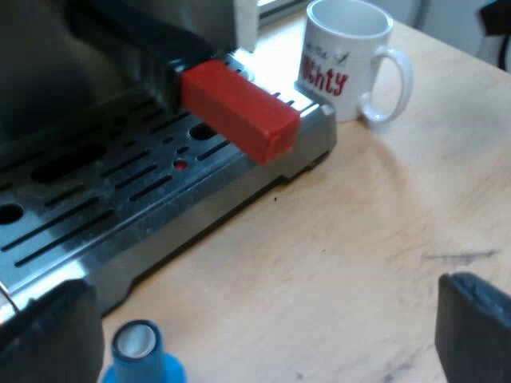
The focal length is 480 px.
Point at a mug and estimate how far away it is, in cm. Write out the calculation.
Pixel: (347, 56)
Opposite edges: (302, 54), (411, 69)
Size in the image = sqrt((411 - 302)^2 + (69 - 54)^2) = 110 px
True size ≈ 10.5 cm
Distance = focal length * true size / size in the image = 480 * 10.5 / 110 = 45.8 cm
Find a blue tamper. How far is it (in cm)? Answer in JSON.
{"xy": [142, 355], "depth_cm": 23.7}
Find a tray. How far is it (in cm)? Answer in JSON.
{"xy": [120, 191], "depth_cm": 32.8}
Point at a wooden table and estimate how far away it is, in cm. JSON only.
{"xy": [359, 239], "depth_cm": 39.6}
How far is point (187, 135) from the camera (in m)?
0.376
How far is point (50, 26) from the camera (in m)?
0.320
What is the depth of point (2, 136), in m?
0.339
